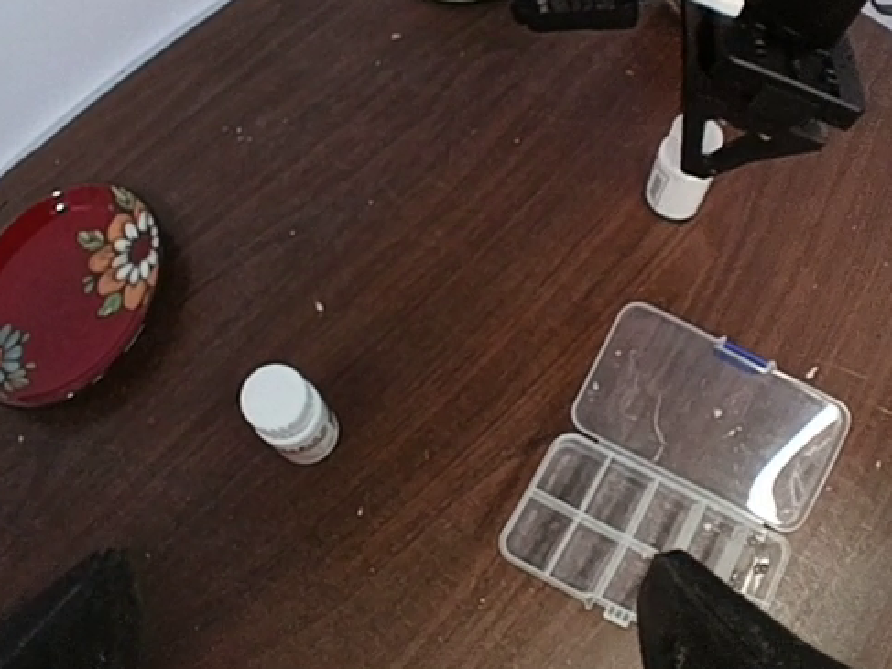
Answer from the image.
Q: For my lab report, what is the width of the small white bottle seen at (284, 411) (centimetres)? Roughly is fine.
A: about 3 centimetres
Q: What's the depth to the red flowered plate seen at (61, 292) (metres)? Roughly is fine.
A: about 0.36 metres
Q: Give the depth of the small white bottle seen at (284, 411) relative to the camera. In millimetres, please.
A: about 248 millimetres
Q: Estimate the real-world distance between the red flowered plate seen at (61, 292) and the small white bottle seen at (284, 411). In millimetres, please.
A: about 204 millimetres
